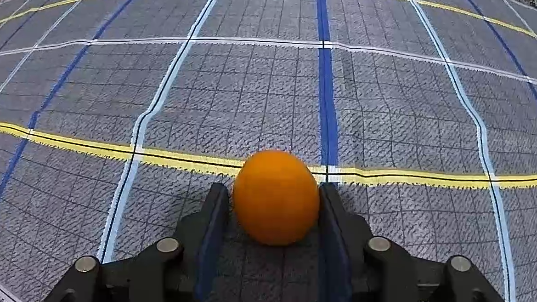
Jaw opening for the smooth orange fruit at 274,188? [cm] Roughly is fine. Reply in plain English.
Probably around 3cm.
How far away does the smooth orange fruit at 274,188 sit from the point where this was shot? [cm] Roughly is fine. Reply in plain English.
Somewhere near 10cm.
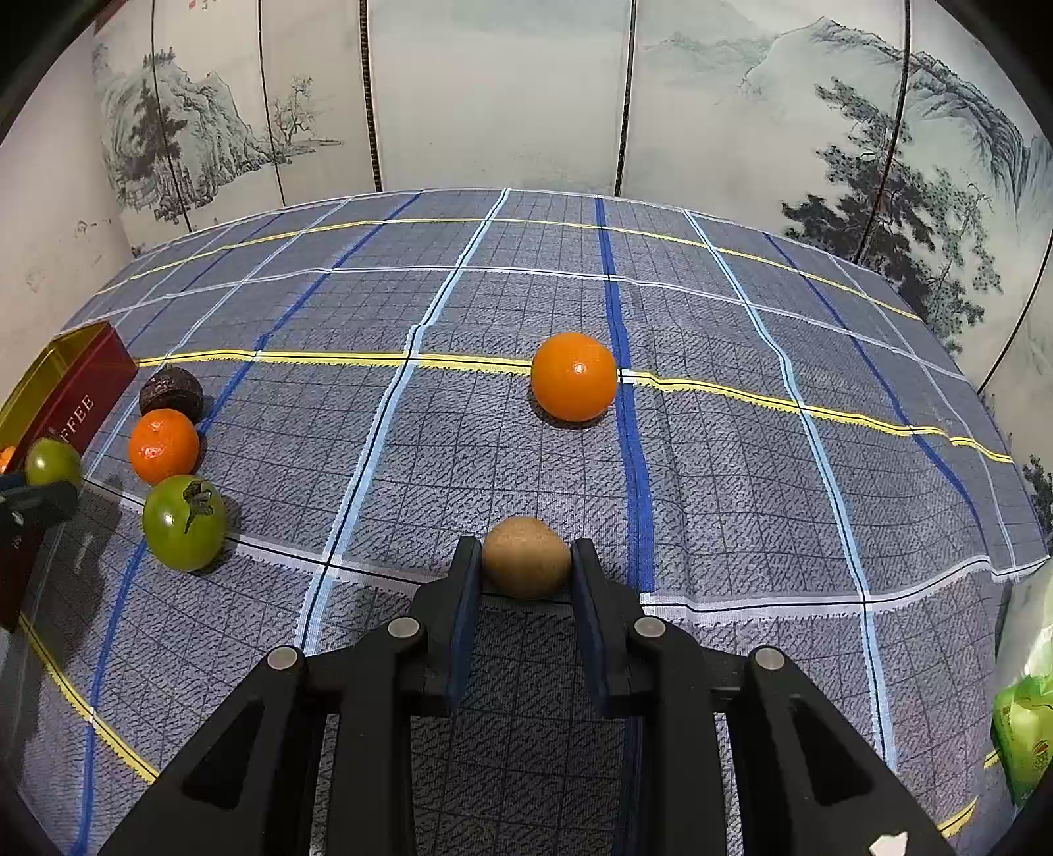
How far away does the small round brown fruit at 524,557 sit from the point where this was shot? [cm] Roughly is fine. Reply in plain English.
Somewhere near 11cm.
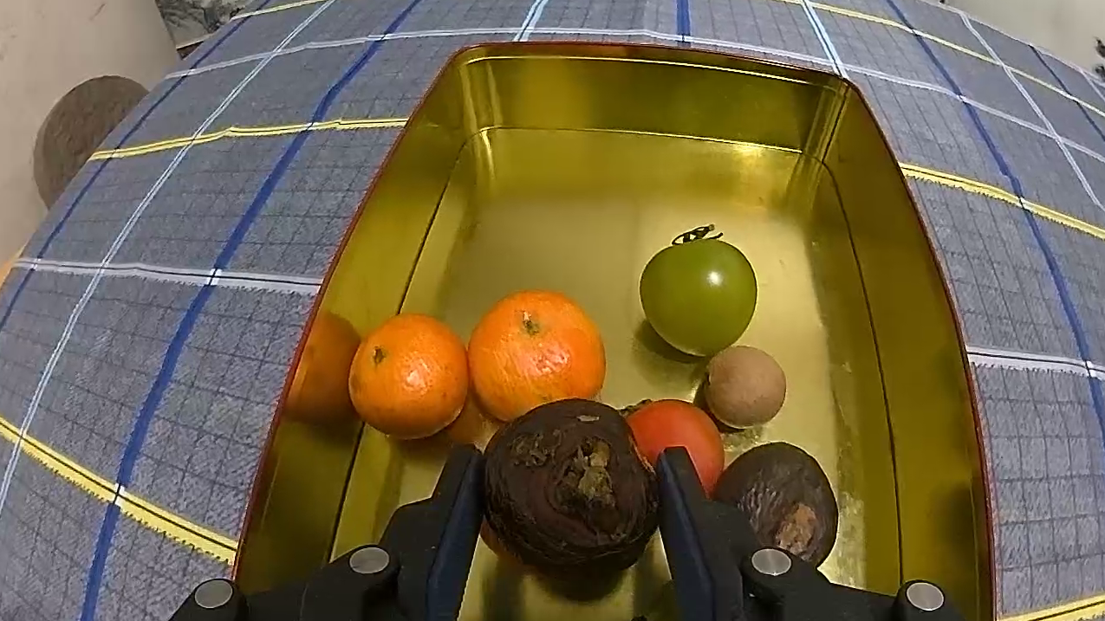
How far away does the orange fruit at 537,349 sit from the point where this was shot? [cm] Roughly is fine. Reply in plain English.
Somewhere near 14cm.
